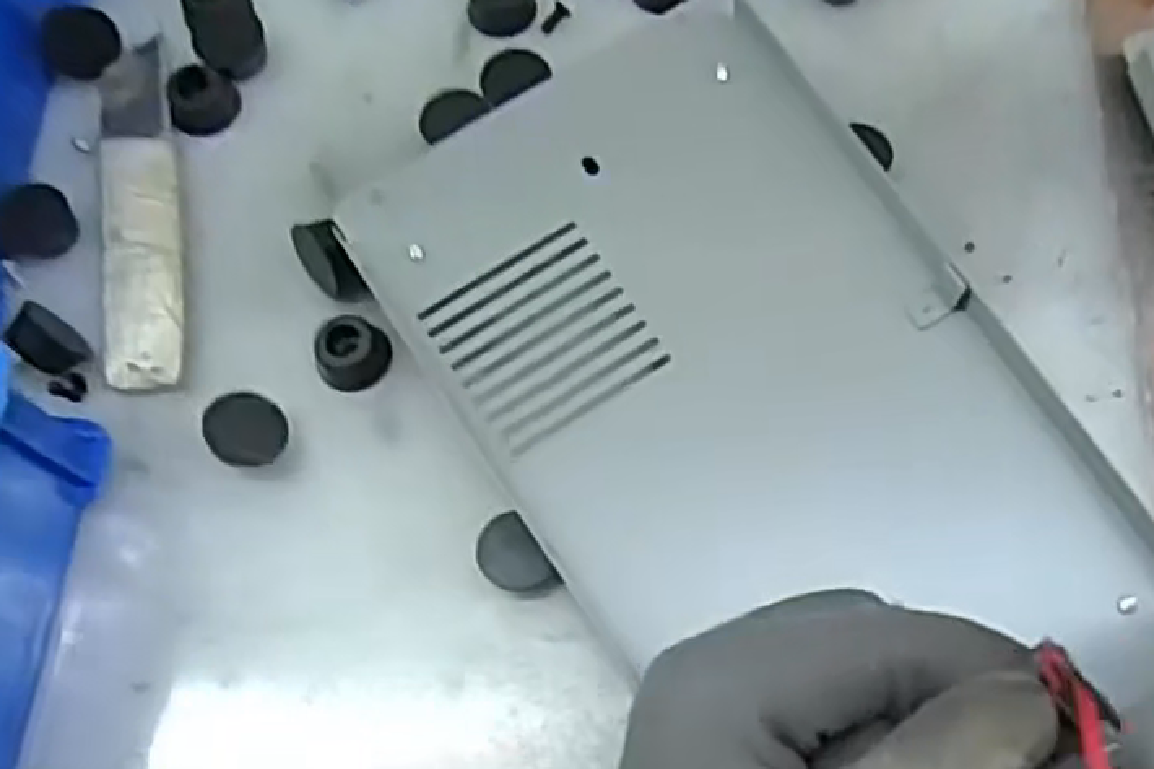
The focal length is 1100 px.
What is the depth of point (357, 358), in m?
0.354
